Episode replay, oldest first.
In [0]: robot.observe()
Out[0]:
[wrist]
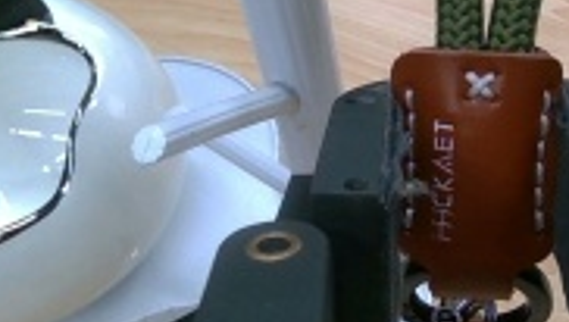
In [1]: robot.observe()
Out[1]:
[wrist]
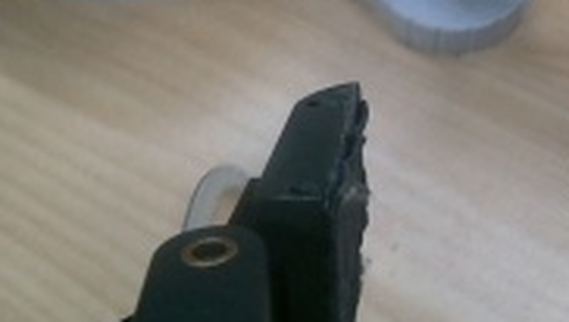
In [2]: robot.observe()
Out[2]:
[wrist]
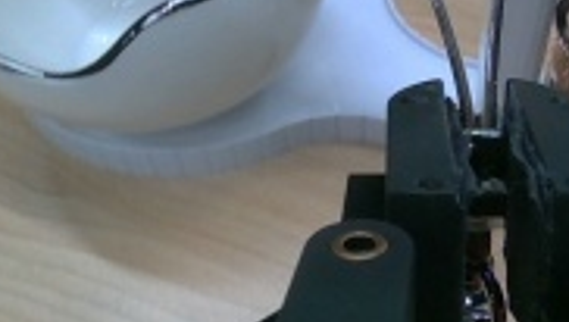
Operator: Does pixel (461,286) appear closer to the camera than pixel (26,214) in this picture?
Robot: Yes.
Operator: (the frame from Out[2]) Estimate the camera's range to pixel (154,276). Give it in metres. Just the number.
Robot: 0.249
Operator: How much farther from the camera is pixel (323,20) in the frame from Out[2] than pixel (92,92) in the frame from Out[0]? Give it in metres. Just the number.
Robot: 0.059
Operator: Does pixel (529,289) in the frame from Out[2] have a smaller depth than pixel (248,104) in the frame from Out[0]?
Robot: Yes.
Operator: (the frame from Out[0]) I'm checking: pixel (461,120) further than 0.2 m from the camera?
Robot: No.
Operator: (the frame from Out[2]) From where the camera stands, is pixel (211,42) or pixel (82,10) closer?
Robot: pixel (211,42)
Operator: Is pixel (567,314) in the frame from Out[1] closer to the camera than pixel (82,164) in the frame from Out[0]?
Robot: Yes.
